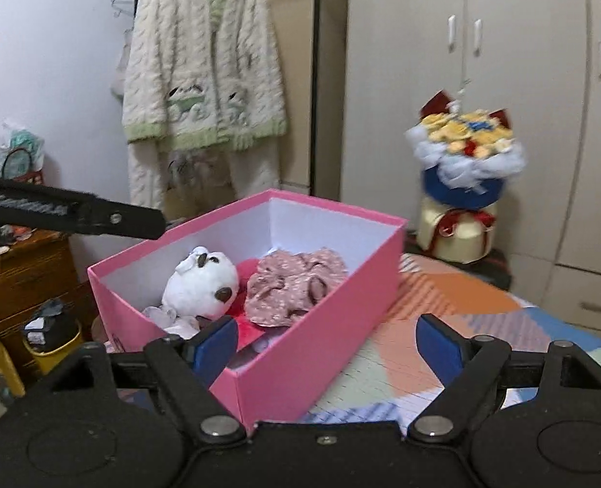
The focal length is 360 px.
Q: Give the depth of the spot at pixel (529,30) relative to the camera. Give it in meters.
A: 0.673
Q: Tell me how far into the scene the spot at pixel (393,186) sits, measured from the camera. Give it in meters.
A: 1.046
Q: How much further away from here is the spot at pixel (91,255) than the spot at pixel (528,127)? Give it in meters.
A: 0.720
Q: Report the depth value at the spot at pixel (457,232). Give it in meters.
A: 0.779
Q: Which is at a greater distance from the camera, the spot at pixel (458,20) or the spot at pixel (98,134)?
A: spot at pixel (98,134)
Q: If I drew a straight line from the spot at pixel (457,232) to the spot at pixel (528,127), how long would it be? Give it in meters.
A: 0.364
